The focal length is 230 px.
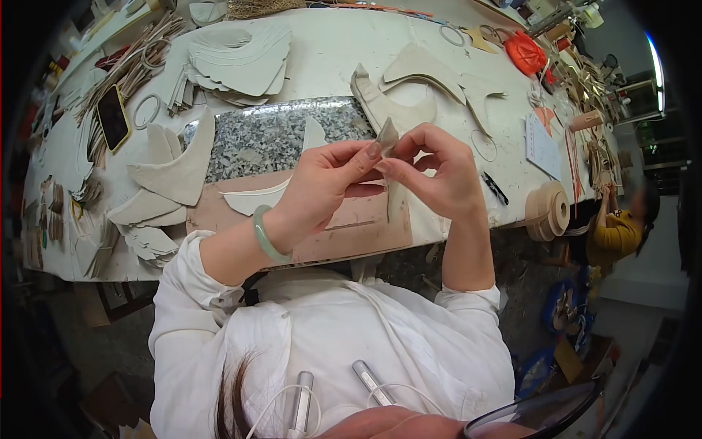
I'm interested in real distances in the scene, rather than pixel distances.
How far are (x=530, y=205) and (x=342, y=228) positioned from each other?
1.633 feet

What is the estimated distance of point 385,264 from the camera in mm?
1149

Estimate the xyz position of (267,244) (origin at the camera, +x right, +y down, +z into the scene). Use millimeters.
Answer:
(-82, 25, 210)

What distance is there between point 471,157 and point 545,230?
0.451 m

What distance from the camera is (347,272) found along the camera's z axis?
0.467 meters

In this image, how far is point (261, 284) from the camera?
14.86 inches

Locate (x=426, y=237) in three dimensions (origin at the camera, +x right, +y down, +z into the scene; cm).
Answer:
(14.0, 3.5, 40.5)

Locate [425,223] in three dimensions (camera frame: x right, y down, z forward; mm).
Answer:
(137, 9, 403)

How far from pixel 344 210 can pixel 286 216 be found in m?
0.157

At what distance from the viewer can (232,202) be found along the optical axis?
0.318 m

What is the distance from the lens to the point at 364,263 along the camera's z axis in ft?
1.539

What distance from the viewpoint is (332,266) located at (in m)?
0.467

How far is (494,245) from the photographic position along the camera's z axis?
1365 millimetres

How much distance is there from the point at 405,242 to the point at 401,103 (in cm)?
25.7

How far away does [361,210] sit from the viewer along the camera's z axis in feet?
1.190

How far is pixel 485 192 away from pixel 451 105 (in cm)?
21.6

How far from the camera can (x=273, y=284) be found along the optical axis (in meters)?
0.377
